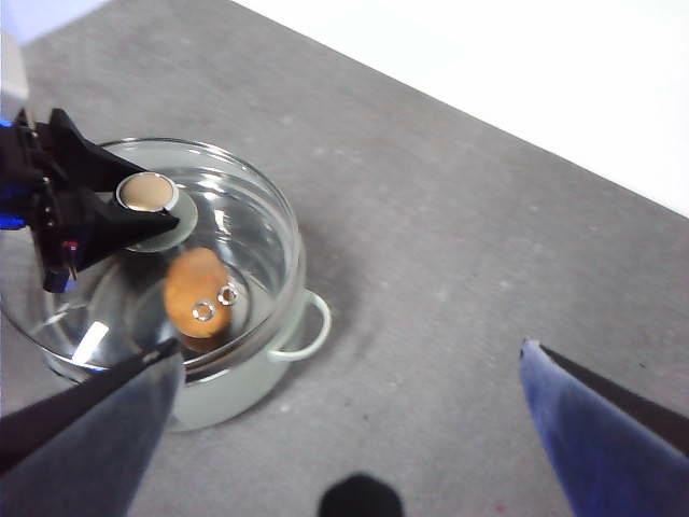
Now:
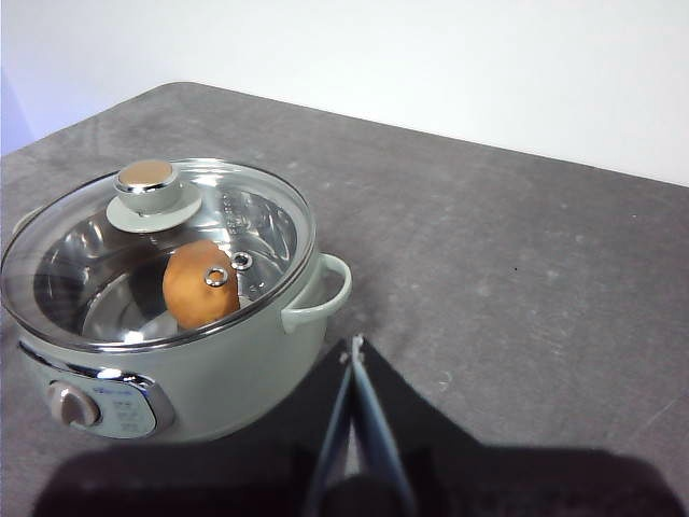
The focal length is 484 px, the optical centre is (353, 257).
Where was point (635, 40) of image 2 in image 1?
[641, 59]
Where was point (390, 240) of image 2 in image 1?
[370, 229]
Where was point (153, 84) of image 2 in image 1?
out of view
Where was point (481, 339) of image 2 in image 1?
[432, 345]
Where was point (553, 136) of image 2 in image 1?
[544, 126]
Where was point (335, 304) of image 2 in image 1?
[313, 348]
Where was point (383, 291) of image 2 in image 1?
[357, 286]
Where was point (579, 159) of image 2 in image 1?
[562, 152]
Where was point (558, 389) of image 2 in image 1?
[483, 398]
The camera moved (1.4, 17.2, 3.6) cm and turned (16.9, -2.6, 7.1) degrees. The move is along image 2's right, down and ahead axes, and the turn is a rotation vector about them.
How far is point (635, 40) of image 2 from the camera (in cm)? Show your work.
In image 1: (641, 59)
Lens distortion: small
With the camera's turn undone = (641, 59) rotated by (-16.9, 2.6, -7.1) degrees = (630, 176)
Disparity in y = 176 - 40 = 136 px
Pixels from centre = 176 - 257 = -81 px
Depth = (focal length · move down - pixels from centre · move ahead) / disparity = (484 · 17.2 - (-81) · 3.6) / 136 = (8324.8 - (-291.6)) / 136 = 8616.4 / 136 = 63.4 cm
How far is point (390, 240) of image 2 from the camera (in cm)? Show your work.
In image 1: (370, 229)
Lens distortion: small
With the camera's turn undone = (370, 229) rotated by (-16.9, 2.6, -7.1) degrees = (398, 370)
Disparity in y = 370 - 240 = 130 px
Pixels from centre = 370 - 257 = 113 px
Depth = (focal length · move down - pixels from centre · move ahead) / disparity = (484 · 17.2 - 113 · 3.6) / 130 = (8324.8 - 406.8) / 130 = 7918 / 130 = 60.9 cm
